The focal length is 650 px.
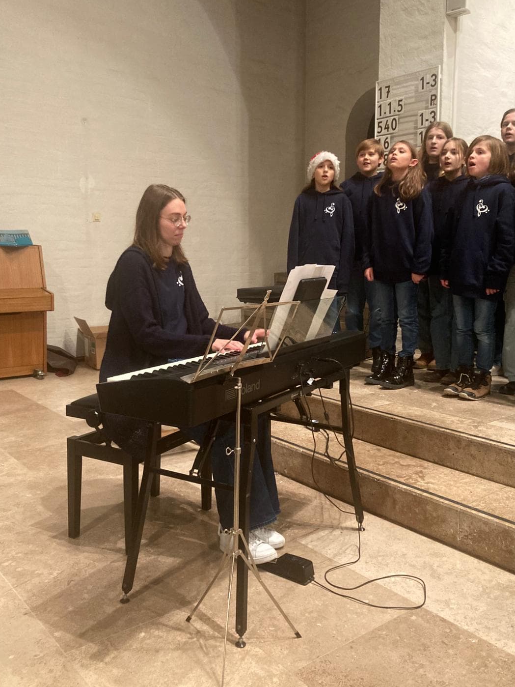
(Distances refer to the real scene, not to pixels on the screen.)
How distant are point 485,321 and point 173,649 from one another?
8.31ft

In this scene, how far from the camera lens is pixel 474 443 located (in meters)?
2.91

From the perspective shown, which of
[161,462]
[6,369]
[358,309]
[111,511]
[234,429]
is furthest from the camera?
[6,369]

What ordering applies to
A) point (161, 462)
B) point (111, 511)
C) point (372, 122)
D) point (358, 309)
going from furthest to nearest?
point (372, 122)
point (358, 309)
point (161, 462)
point (111, 511)

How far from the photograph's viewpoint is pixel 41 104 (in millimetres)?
5834

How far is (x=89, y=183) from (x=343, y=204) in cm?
311

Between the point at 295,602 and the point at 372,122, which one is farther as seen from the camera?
the point at 372,122

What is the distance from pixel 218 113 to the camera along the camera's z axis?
7.14 meters

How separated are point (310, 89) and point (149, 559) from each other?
6693mm

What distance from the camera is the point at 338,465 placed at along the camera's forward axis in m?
3.04

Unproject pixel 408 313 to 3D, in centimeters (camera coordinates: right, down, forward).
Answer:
(91, -18, 392)

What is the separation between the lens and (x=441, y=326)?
401 cm

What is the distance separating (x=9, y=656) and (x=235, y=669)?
2.11 feet

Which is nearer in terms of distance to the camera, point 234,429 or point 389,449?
point 234,429

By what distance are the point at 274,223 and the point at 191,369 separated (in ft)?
19.8

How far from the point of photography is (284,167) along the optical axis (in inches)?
309

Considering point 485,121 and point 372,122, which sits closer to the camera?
point 485,121

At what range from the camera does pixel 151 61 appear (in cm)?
651

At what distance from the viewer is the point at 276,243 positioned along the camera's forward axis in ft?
25.9

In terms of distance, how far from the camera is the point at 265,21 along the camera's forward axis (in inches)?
291

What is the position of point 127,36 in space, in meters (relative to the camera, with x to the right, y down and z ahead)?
(-1.29, -3.04, 6.31)

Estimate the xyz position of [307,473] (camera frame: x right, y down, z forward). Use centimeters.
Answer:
(24, 64, 319)

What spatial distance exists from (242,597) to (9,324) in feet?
13.5
